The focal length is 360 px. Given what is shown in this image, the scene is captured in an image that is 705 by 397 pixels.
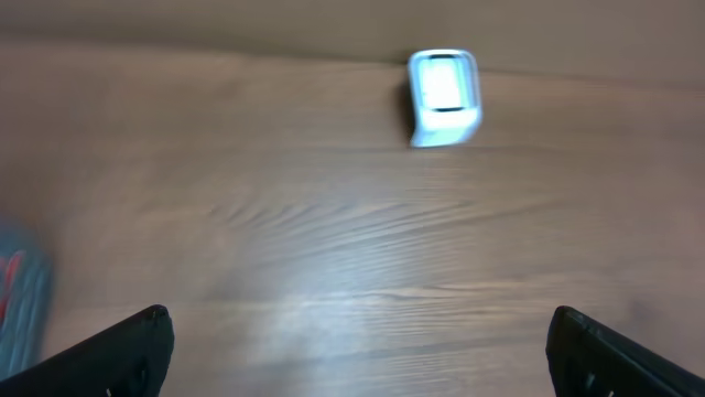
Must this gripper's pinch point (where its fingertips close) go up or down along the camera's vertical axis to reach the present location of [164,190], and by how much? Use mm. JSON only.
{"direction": "up", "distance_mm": 46}

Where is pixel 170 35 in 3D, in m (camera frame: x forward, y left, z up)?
(0.528, 0.275, 0.244)

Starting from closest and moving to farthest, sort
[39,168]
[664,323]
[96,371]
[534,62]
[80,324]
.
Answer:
[96,371], [80,324], [39,168], [664,323], [534,62]

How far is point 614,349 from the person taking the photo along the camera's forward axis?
0.228 feet

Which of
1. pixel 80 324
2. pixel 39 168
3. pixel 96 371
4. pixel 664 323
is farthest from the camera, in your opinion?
pixel 664 323

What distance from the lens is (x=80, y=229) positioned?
416mm

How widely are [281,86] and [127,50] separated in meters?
0.225

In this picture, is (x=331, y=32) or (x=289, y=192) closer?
(x=289, y=192)

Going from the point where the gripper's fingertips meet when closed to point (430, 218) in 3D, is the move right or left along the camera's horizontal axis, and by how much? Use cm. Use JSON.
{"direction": "right", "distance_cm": 11.1}

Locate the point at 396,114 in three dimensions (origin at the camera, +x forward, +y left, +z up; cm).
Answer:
(57.5, -6.6, 13.7)

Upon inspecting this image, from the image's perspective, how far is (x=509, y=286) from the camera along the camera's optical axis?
1.674 feet

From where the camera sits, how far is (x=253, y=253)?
450 millimetres

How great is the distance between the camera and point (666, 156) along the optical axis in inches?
26.77

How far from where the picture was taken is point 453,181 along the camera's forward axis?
55.4cm

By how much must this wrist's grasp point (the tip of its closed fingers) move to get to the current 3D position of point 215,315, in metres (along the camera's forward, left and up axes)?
(0.320, 0.162, -0.102)

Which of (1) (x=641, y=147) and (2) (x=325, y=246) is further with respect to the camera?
(1) (x=641, y=147)

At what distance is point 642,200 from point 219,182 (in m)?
0.704

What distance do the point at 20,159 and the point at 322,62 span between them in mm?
421

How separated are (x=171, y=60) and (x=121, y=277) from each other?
0.317 m

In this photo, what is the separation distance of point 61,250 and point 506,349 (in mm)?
561

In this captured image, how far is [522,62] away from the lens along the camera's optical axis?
63.9 centimetres

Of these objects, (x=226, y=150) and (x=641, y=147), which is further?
(x=641, y=147)

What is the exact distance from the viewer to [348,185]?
51.2 cm

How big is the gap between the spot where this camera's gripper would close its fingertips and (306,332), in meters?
0.363

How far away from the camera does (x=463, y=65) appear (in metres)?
0.524

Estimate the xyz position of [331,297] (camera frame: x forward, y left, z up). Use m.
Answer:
(0.452, 0.030, -0.123)

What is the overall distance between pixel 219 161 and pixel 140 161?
9.8cm
